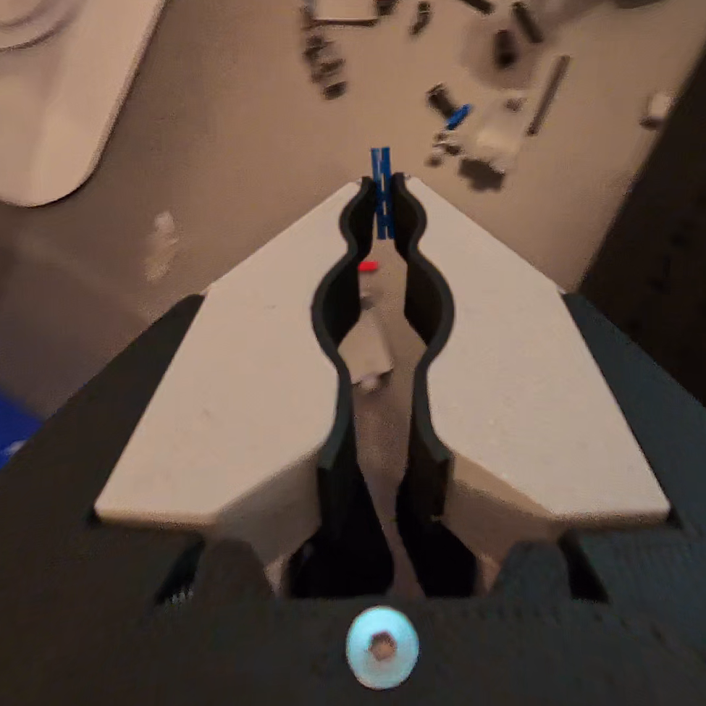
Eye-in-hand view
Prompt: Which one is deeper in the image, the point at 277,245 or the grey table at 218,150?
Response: the grey table at 218,150

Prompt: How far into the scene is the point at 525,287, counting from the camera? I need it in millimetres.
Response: 95 mm

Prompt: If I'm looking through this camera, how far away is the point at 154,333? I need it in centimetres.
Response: 9.0 cm

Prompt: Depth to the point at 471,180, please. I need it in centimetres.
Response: 27.7 cm

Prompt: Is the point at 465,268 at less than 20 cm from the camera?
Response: yes

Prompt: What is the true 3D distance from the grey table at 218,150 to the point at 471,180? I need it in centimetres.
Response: 13.1 cm

